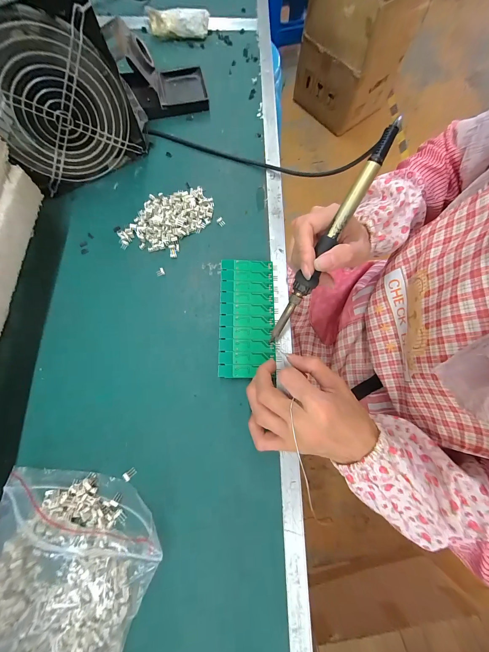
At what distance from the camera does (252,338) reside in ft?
0.871

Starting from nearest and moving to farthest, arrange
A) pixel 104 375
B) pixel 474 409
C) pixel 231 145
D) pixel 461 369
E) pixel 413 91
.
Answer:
pixel 474 409, pixel 461 369, pixel 104 375, pixel 231 145, pixel 413 91

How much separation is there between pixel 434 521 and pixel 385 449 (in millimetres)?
66

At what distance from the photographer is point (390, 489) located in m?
0.217

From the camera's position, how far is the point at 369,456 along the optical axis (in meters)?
0.215

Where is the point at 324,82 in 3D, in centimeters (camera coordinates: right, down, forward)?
(41.3, -125.5, 122.3)

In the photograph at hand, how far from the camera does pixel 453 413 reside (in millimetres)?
225

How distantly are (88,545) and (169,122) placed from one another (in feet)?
1.717

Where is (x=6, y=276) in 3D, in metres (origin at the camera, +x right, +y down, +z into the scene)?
(-0.224, -0.046, 0.224)

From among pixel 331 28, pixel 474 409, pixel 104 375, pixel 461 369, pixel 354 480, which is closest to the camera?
pixel 474 409

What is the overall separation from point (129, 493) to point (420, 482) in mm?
267

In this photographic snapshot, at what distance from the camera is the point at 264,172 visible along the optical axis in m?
0.328

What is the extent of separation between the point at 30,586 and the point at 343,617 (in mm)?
849

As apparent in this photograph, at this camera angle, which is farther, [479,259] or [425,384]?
[425,384]

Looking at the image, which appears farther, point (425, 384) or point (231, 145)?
point (231, 145)

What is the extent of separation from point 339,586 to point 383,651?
0.267m

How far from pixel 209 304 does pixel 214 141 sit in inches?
9.77

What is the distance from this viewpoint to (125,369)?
0.903 ft

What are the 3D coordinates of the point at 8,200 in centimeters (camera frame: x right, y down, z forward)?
(-22.1, -11.8, 22.2)

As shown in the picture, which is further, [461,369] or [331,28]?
[331,28]

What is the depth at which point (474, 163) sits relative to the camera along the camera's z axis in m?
0.255

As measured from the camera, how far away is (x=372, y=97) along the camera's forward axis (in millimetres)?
1283

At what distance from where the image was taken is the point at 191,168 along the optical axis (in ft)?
1.079
